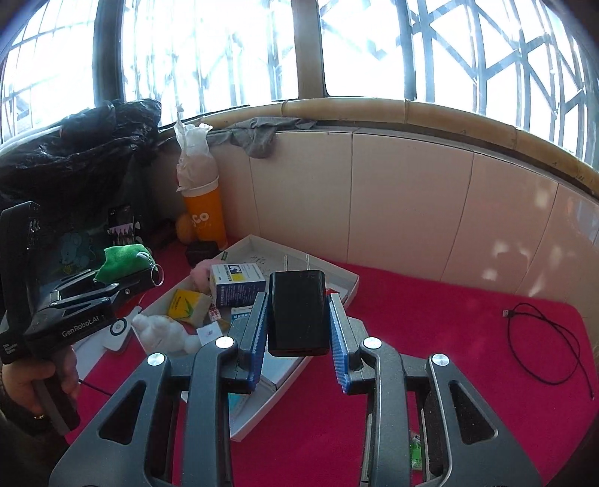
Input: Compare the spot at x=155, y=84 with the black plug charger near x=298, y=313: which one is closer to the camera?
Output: black plug charger near x=298, y=313
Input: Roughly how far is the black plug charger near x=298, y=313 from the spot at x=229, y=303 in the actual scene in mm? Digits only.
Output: 267
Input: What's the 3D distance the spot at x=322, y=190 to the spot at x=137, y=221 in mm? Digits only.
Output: 404
